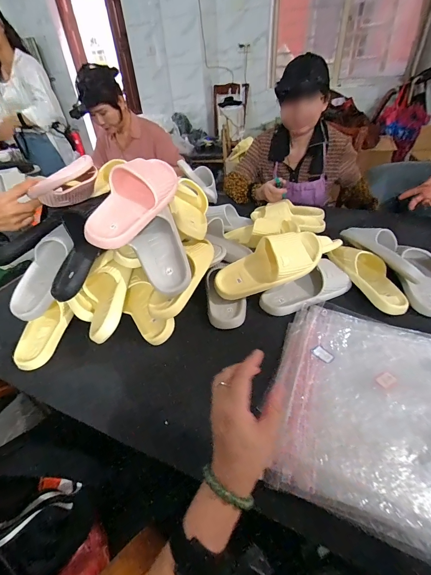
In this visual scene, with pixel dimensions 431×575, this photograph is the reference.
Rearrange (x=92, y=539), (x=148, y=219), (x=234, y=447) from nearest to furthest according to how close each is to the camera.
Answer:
(x=234, y=447)
(x=148, y=219)
(x=92, y=539)

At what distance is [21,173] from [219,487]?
4.862ft

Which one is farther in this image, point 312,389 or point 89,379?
point 89,379

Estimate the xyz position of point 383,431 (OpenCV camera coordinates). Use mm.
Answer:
(252, 217, 417)

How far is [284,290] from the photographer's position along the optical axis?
67.5 centimetres

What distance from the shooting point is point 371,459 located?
387 mm

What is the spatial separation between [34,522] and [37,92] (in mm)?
1899

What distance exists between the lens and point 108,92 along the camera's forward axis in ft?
4.190

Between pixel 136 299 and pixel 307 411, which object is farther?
pixel 136 299

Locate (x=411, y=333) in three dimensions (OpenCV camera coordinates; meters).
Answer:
(0.374, 0.087, 0.529)

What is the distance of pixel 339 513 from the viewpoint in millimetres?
360

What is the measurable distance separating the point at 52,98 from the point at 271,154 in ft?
4.319

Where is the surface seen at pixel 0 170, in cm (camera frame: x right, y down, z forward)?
(-93.5, -50.9, 121.4)

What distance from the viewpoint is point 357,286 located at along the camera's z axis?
0.661 m

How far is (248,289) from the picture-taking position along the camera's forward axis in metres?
0.639

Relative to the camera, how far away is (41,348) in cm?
58.9

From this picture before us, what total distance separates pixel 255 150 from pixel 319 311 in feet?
2.916

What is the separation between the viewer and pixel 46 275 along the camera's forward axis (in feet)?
2.027

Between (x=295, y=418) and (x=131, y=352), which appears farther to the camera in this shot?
(x=131, y=352)

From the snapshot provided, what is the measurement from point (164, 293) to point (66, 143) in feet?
5.584

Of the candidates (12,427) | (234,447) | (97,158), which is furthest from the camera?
(97,158)

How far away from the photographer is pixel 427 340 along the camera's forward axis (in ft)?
1.680

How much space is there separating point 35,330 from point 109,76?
126.1 cm
